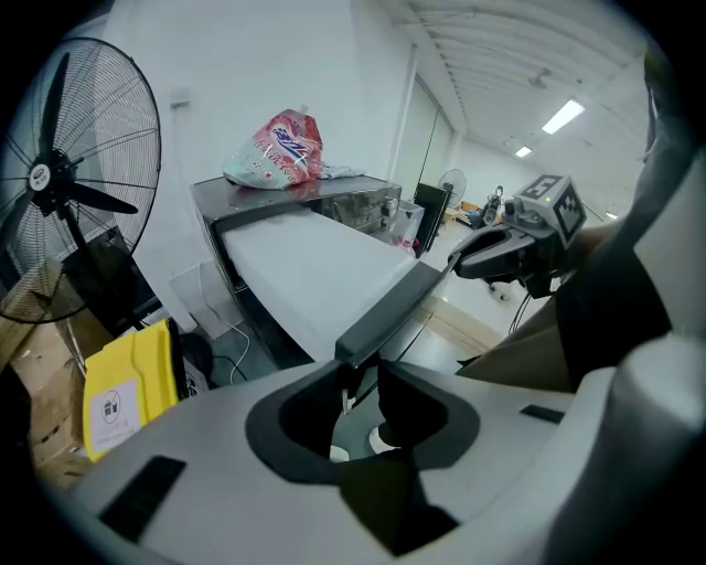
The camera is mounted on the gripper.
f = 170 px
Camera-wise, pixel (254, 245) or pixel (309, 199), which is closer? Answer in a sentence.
I'd say pixel (254, 245).
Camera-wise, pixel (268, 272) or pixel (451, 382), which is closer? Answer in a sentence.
I'd say pixel (451, 382).
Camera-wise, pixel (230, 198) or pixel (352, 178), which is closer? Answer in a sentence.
I'd say pixel (230, 198).
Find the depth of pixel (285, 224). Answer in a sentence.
The depth is 25.1 cm.
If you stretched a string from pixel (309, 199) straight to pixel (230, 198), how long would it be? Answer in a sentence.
It's about 16.4 cm.
